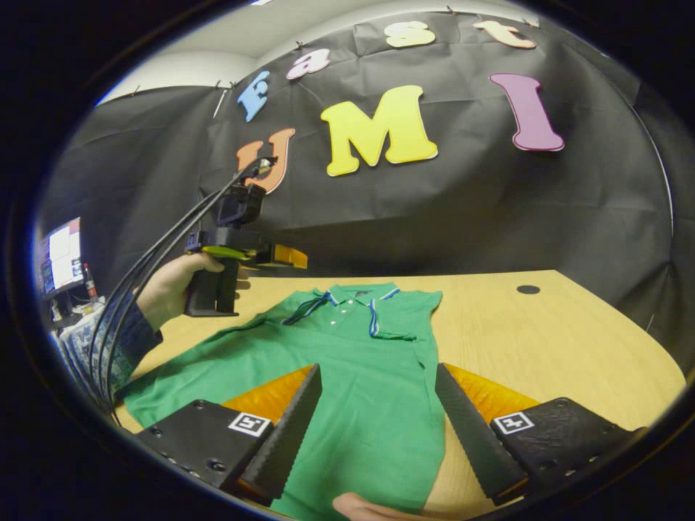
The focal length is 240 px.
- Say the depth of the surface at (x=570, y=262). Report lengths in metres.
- 0.407 metres
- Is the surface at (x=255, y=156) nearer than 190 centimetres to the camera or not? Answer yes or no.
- Yes
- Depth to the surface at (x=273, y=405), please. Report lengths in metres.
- 0.089 metres
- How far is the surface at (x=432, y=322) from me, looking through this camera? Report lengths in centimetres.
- 35.0 centimetres
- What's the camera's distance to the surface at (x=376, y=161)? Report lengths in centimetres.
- 60.5 centimetres
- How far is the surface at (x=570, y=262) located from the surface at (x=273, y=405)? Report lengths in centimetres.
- 70.8 centimetres
